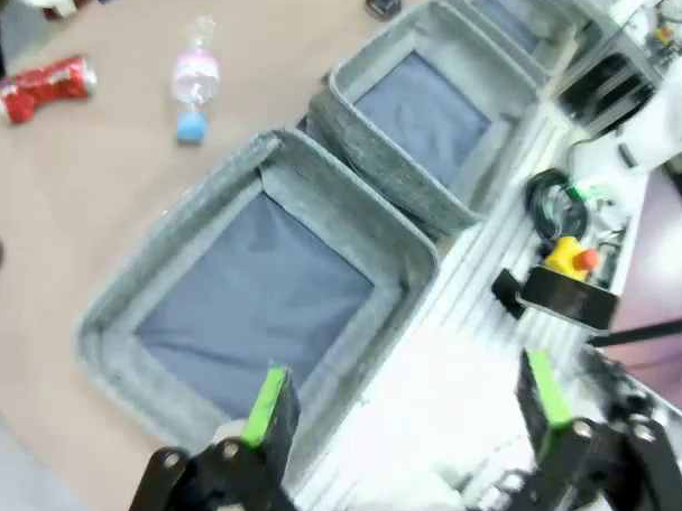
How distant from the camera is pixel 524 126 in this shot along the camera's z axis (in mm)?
480

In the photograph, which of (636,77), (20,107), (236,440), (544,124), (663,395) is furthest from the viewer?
(636,77)

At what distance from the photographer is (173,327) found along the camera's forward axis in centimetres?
36.5

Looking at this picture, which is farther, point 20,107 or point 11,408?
point 20,107

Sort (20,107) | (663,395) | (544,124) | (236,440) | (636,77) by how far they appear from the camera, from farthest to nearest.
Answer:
1. (636,77)
2. (544,124)
3. (663,395)
4. (20,107)
5. (236,440)

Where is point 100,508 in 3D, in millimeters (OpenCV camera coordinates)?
(-240, 252, 299)

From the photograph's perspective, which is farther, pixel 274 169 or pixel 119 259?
pixel 274 169

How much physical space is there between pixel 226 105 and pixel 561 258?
609mm

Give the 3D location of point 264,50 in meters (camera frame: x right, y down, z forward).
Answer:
(-0.101, -0.271, 0.486)

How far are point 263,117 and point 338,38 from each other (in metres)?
0.18

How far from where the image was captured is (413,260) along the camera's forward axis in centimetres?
42.1

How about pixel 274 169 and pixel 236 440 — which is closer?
pixel 236 440

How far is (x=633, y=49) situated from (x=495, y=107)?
1.32 meters

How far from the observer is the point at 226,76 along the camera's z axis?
460 millimetres

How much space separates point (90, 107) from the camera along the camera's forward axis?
0.40 metres

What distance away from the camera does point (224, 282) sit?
0.39 m

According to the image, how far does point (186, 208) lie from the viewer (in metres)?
0.33

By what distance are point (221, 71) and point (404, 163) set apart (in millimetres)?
265

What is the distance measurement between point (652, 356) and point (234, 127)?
84.2 cm

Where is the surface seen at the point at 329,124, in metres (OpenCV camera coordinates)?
(-0.012, -0.134, 0.403)

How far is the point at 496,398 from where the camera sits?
61.4cm

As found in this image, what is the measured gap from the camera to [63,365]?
327mm

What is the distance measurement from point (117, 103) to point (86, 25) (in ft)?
0.54
